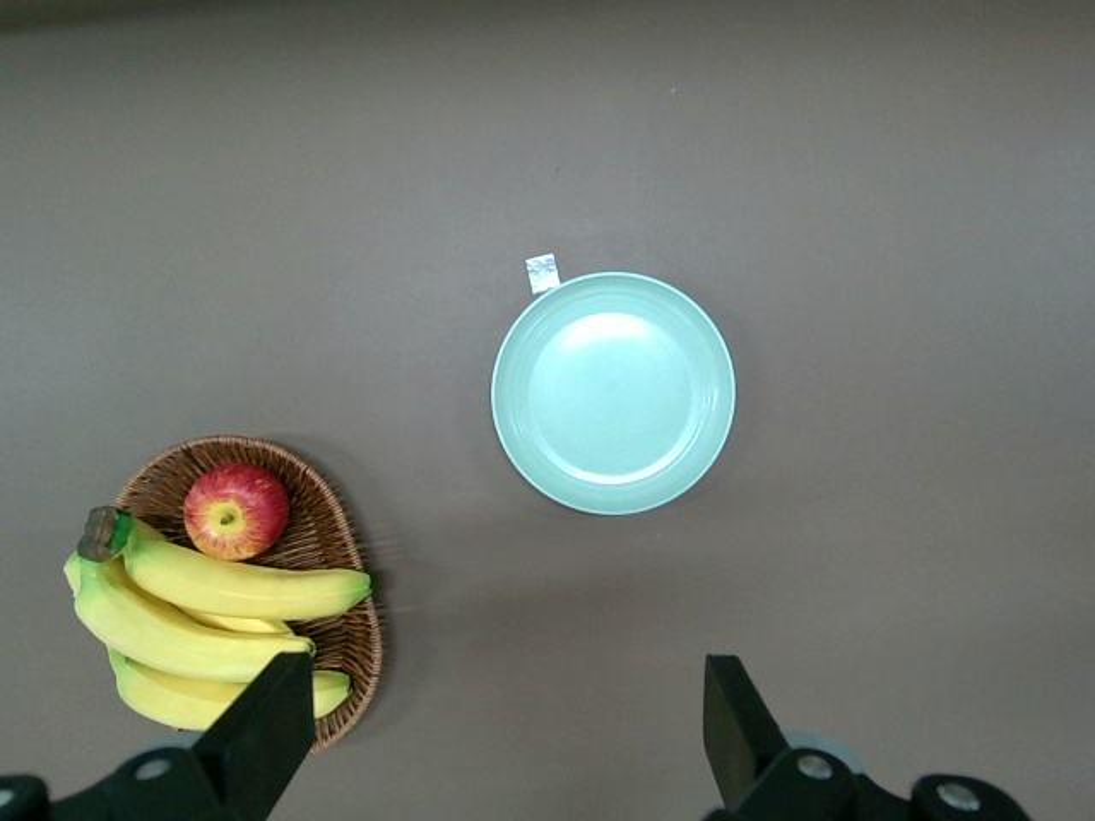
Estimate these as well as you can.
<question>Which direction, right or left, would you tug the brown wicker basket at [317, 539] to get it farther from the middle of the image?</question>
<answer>left</answer>
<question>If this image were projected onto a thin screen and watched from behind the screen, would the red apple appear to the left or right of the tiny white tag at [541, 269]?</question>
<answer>right</answer>
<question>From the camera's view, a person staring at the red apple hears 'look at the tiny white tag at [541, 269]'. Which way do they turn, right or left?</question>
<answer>right</answer>
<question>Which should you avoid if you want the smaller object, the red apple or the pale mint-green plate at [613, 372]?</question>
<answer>the pale mint-green plate</answer>
